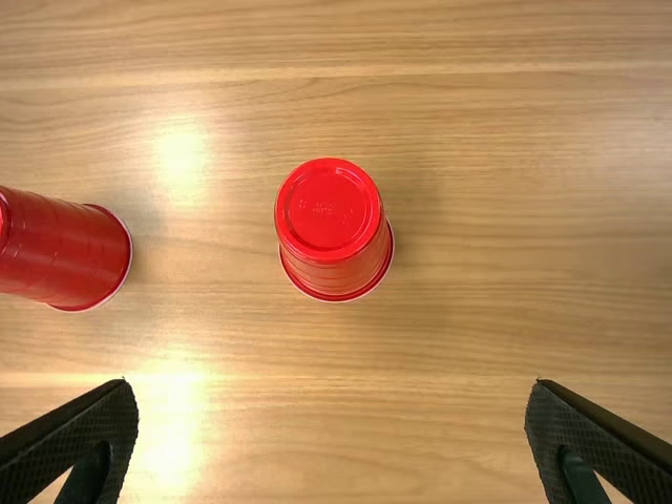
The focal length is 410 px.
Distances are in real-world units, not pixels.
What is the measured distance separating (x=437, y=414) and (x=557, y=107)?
279 mm

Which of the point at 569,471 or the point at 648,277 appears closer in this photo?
the point at 569,471

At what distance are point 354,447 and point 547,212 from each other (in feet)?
0.811

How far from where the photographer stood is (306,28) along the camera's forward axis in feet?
1.238

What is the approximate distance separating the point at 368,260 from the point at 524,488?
0.709 ft

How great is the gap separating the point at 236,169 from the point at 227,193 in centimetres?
2.3

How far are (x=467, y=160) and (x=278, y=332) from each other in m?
0.216

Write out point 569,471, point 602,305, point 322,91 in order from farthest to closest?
point 322,91 > point 602,305 > point 569,471

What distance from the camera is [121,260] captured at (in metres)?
0.343

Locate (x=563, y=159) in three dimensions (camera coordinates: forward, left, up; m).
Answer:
(0.343, -0.199, 0.081)

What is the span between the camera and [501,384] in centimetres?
31.7

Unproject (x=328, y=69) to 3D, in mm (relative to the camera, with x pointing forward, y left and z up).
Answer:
(369, 1, 168)

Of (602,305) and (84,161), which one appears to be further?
(84,161)

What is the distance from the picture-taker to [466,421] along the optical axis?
31.4cm

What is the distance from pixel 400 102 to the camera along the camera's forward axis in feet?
1.181

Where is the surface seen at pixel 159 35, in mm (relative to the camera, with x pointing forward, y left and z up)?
(386, 163, 210)

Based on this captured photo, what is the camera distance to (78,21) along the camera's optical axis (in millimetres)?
394

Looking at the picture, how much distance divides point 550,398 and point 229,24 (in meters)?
0.413

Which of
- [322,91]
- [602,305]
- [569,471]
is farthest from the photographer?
[322,91]

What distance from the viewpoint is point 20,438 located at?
0.212 ft

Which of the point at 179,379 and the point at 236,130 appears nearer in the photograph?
the point at 179,379

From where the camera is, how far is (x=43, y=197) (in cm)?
29.1

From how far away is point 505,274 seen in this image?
33.1 centimetres
